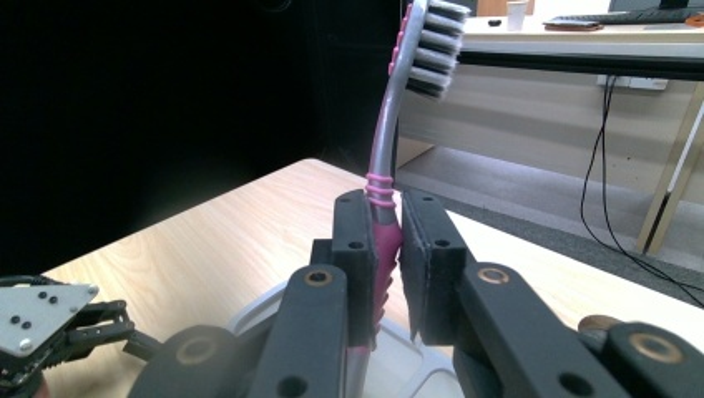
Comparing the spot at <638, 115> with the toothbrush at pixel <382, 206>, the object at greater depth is the spot at <638, 115>.
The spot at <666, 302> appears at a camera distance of 34cm.
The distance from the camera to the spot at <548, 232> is 157cm.
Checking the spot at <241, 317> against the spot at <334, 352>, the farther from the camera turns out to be the spot at <241, 317>.
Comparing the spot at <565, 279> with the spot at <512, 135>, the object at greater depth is the spot at <512, 135>.
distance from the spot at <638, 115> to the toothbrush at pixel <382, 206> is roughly 146cm
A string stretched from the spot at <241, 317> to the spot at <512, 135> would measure 156cm.
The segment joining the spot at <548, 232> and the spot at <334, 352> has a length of 175cm.
